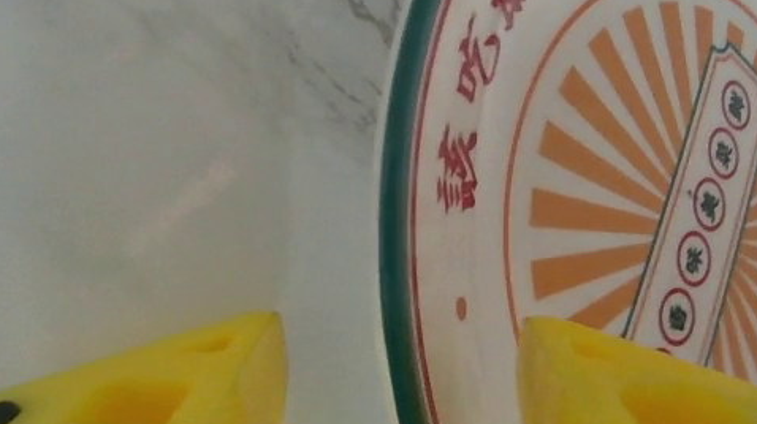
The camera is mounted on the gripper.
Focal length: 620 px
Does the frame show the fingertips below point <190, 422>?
No.

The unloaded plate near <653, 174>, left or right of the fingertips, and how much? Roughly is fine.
5 cm right.

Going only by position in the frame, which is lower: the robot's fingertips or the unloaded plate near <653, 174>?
The robot's fingertips.

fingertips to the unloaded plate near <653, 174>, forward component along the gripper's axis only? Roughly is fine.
5 cm.

